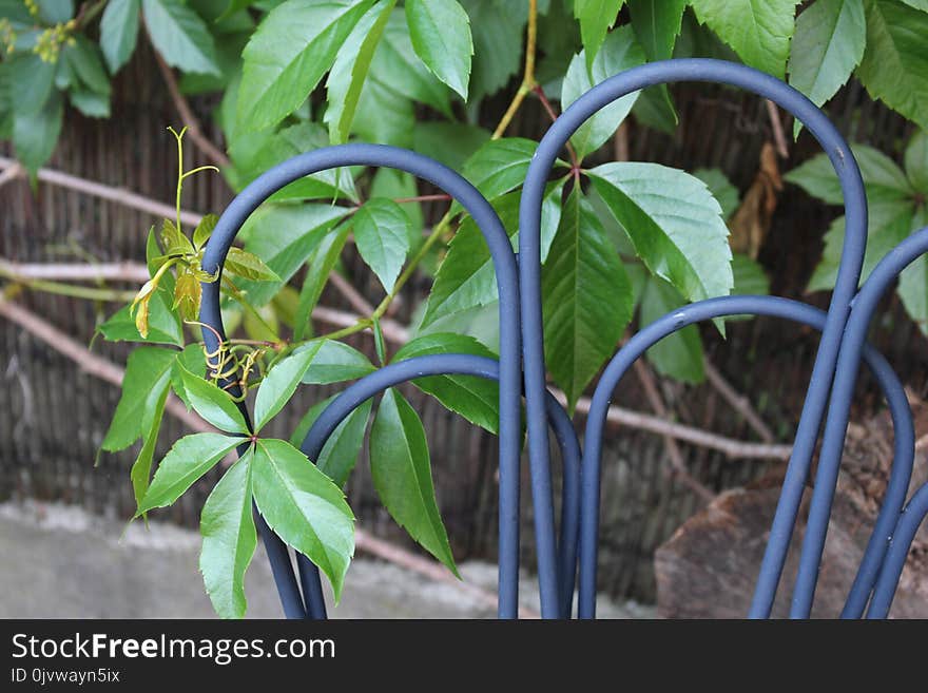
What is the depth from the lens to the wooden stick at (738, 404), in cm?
235.8
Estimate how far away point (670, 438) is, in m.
2.464
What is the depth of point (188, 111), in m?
2.290
